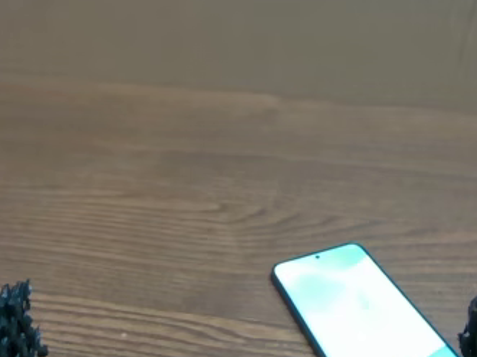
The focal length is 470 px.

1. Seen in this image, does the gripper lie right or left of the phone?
left
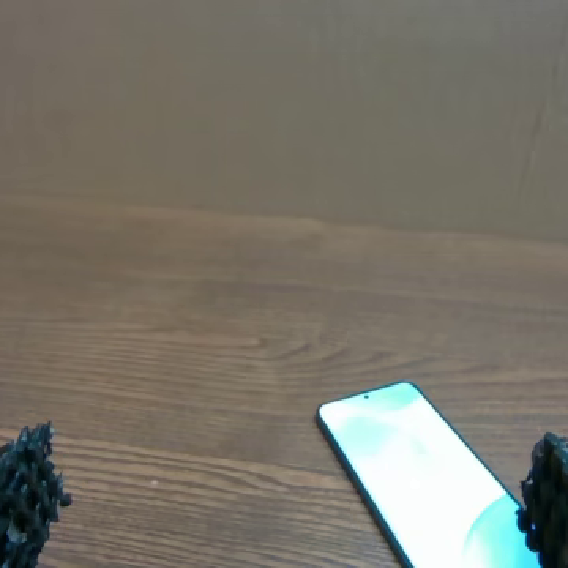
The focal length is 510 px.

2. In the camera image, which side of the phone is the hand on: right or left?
left
